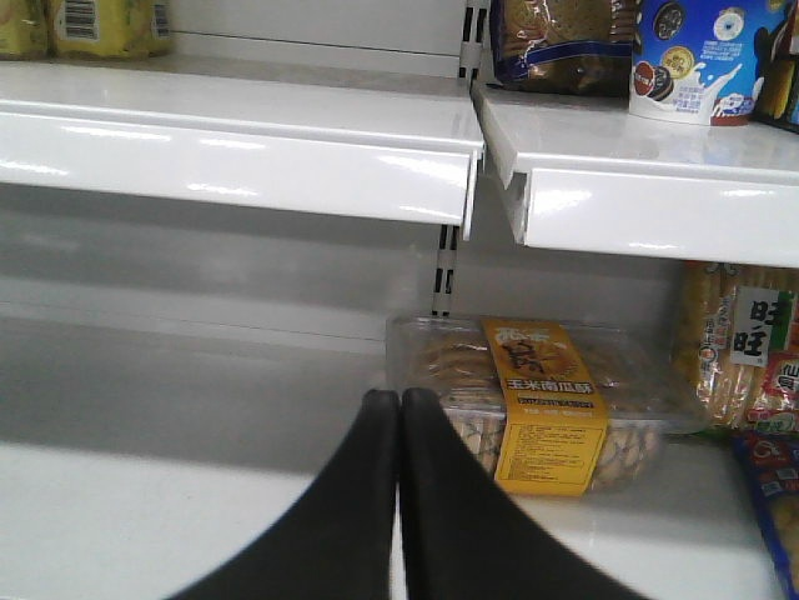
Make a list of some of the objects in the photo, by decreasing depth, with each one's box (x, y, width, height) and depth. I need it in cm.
1. yellow food package: [672, 261, 127, 171]; 55.9 cm
2. yellow food package: [149, 0, 23, 56]; 53.5 cm
3. clear plastic food container: [387, 318, 320, 172]; 51.4 cm
4. blue snack bag: [733, 431, 66, 169]; 50.7 cm
5. yellow food package: [47, 0, 104, 59]; 46.1 cm
6. brown snack bag: [489, 0, 146, 96]; 44.5 cm
7. blue snack bag: [629, 0, 165, 125]; 32.9 cm

